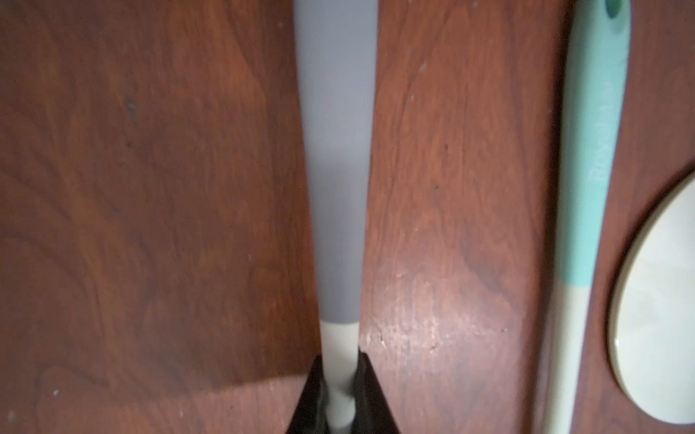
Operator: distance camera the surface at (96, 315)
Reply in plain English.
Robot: From the lens, the surface at (96, 315) is about 3.5 inches away.
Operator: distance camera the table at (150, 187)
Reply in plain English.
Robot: From the lens, the table at (150, 187) is about 3.3 inches away.
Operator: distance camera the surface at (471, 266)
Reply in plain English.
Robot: From the lens, the surface at (471, 266) is about 4.1 inches away.
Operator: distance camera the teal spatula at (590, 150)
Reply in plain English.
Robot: From the lens, the teal spatula at (590, 150) is about 3.6 inches away.
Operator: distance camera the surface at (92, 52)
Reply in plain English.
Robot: From the lens, the surface at (92, 52) is about 2.9 inches away.
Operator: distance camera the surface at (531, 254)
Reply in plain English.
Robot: From the lens, the surface at (531, 254) is about 4.3 inches away.
